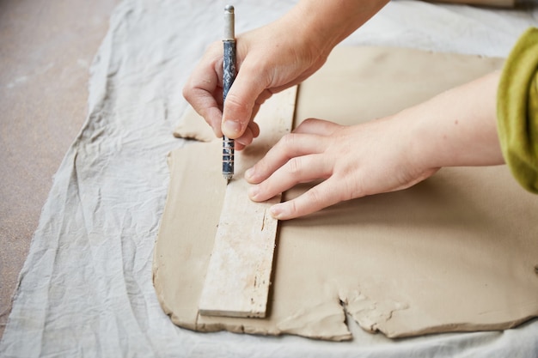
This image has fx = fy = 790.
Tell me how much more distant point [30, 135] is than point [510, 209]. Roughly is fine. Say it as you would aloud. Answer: ten centimetres
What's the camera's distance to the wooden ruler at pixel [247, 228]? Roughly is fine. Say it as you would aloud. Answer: sixty-four centimetres
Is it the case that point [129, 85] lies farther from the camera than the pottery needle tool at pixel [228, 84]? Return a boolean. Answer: true
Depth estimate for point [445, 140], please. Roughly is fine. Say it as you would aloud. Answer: fifty-seven centimetres
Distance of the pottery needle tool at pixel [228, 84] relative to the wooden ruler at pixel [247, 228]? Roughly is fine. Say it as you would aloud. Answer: twelve centimetres
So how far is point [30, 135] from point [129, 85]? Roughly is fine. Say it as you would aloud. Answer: eleven centimetres
